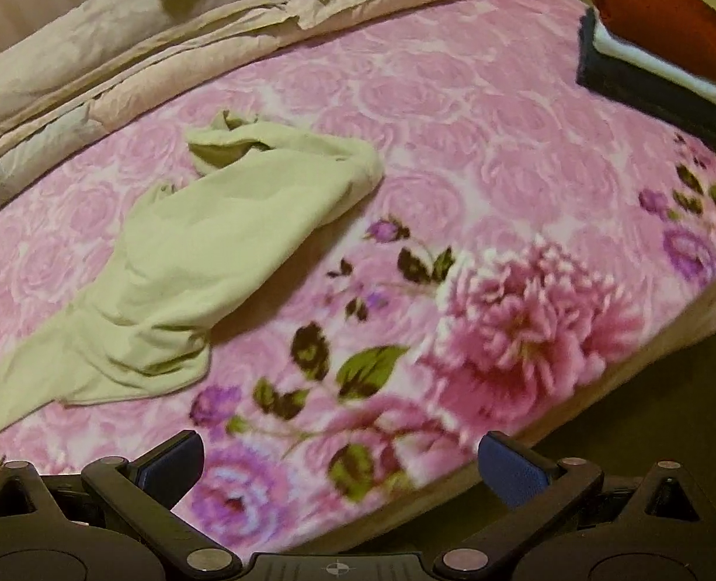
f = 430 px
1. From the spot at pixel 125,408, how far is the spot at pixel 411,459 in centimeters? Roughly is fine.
30
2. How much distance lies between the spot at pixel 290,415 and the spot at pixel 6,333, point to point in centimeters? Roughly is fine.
42
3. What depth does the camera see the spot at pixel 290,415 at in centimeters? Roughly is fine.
39
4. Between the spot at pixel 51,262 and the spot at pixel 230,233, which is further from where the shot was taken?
spot at pixel 51,262
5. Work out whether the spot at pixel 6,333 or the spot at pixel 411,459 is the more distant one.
spot at pixel 6,333
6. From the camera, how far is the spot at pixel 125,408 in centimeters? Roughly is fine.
40
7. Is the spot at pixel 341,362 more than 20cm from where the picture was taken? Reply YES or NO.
YES
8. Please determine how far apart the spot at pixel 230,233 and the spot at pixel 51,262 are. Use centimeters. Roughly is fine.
30
